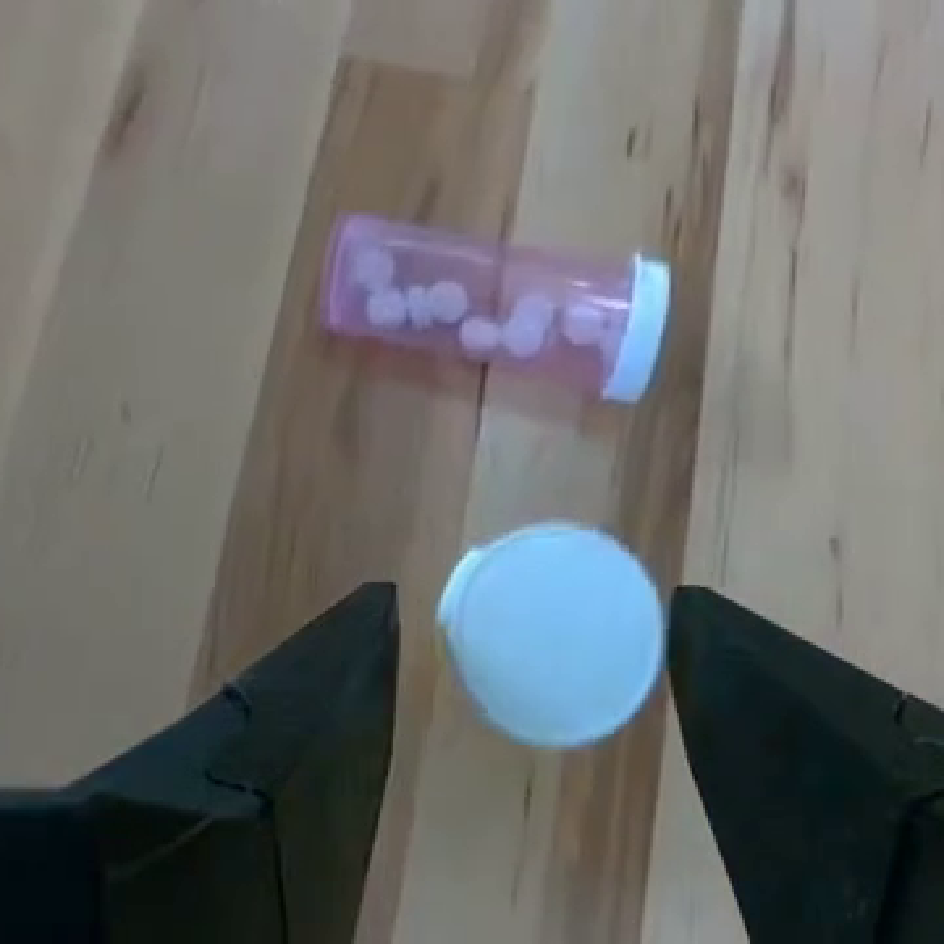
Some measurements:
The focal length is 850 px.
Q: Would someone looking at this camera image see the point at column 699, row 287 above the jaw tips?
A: yes
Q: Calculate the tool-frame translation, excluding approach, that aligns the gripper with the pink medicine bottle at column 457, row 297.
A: 0.013m to the left, then 0.032m up
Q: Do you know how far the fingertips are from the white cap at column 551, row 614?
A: 0.008m
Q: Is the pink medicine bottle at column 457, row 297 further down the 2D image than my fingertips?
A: no
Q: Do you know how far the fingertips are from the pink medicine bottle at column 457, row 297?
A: 0.082m
